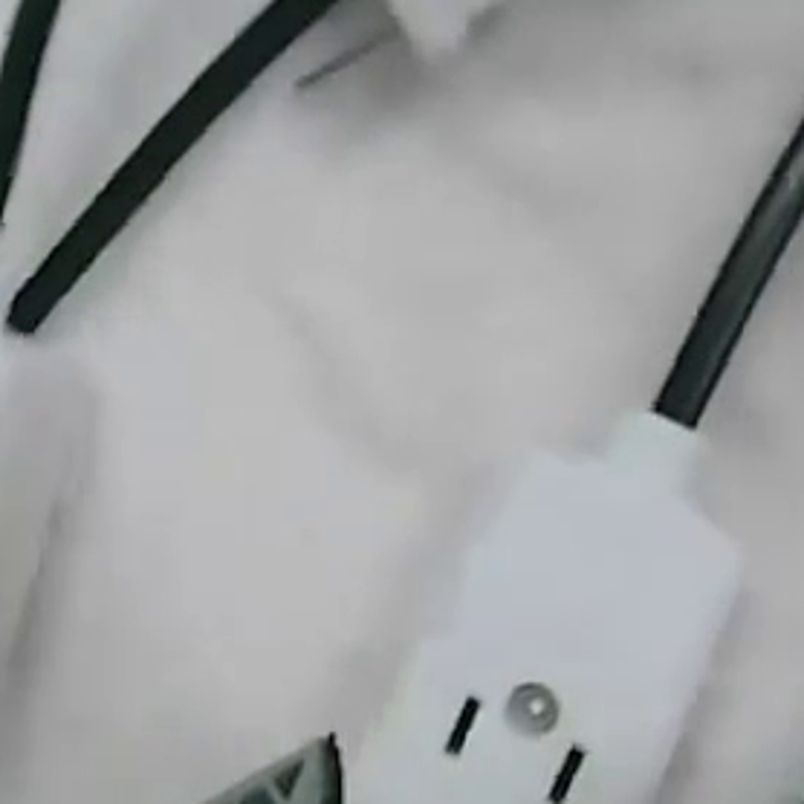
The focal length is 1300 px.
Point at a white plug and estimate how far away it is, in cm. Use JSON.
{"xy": [507, 776], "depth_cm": 13.5}
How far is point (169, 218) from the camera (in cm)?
15.6
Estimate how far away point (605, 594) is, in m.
0.130
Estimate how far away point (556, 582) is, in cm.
13.2
